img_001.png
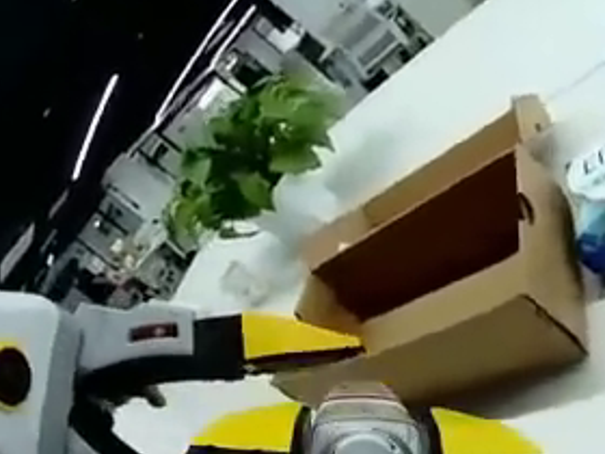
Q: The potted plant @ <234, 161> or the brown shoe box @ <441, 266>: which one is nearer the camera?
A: The brown shoe box
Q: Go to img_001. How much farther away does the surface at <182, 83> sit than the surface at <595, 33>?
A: 490.9 centimeters
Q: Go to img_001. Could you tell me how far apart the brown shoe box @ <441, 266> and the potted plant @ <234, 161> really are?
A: 44.8 centimeters
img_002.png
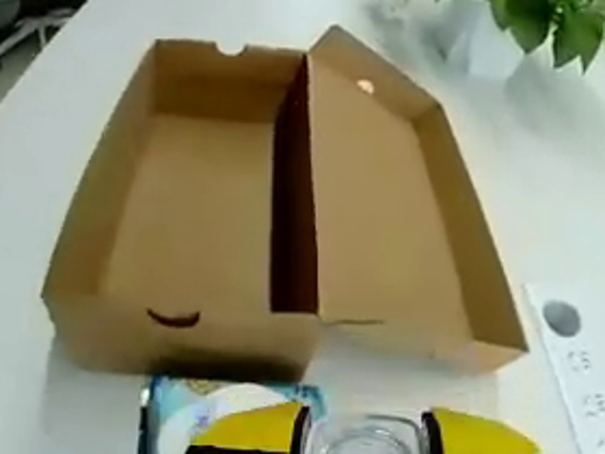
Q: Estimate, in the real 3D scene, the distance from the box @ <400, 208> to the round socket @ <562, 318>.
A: 18.1 centimeters
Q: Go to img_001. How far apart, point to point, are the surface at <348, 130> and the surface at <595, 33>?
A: 76.0 centimeters
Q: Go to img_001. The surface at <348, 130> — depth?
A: 118.9 centimeters
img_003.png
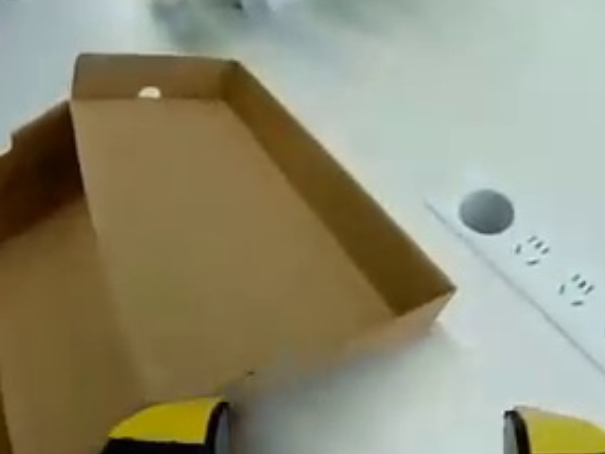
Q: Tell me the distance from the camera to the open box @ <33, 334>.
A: 30.6 centimeters
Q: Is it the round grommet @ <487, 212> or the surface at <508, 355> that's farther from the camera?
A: The round grommet @ <487, 212>
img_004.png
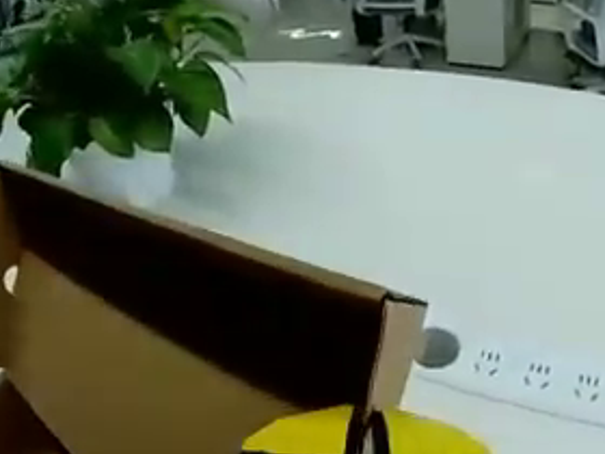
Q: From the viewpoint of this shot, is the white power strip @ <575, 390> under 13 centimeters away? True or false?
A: False
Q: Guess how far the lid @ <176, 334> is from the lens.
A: 20.0 centimeters
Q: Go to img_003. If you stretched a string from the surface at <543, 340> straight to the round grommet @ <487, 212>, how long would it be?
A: 10.6 centimeters
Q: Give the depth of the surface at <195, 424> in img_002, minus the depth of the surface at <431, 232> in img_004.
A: -25.8 centimeters
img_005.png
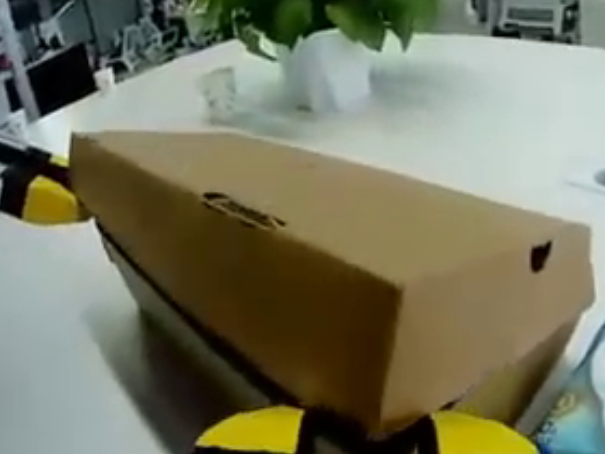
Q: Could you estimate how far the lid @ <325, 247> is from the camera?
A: 10.8 centimeters
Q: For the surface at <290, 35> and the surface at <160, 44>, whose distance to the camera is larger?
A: The surface at <160, 44>
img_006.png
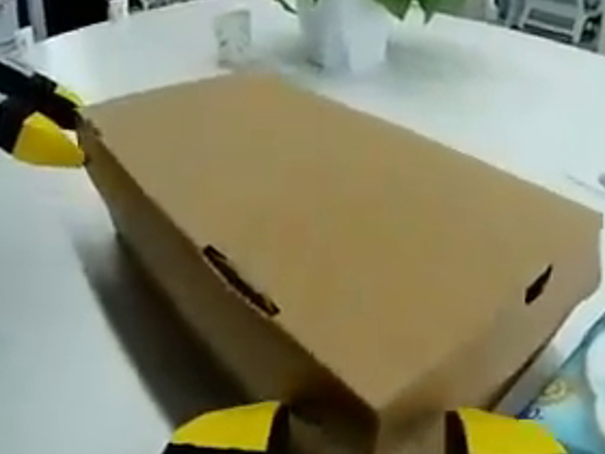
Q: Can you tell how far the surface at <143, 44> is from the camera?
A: 95.5 centimeters
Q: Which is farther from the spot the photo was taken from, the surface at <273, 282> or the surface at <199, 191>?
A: The surface at <199, 191>
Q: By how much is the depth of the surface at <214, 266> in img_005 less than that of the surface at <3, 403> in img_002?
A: 10.5 centimeters
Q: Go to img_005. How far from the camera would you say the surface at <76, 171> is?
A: 27.3 centimeters
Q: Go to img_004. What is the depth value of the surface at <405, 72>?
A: 85.2 centimeters
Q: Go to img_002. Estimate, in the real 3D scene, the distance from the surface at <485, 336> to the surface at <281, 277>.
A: 16.0 centimeters
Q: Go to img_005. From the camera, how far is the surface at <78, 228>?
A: 53.3 centimeters
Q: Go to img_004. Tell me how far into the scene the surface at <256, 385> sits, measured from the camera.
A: 17.4 centimeters
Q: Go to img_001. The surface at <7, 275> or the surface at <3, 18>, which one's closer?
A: The surface at <3, 18>
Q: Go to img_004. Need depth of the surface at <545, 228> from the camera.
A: 43.3 centimeters
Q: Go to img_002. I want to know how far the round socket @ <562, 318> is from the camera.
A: 35.6 centimeters
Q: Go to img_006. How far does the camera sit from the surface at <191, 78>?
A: 68.0 centimeters
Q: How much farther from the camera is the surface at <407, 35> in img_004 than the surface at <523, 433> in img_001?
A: 275.6 centimeters
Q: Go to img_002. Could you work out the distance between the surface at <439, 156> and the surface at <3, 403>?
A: 43.7 centimeters
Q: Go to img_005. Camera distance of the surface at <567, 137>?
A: 46.1 centimeters
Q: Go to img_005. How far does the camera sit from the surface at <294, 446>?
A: 9.0 centimeters
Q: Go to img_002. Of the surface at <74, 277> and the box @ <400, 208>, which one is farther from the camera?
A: The box @ <400, 208>
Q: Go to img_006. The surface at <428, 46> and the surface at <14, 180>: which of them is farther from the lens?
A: The surface at <428, 46>
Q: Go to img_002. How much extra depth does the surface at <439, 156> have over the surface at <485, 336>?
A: 11.9 centimeters
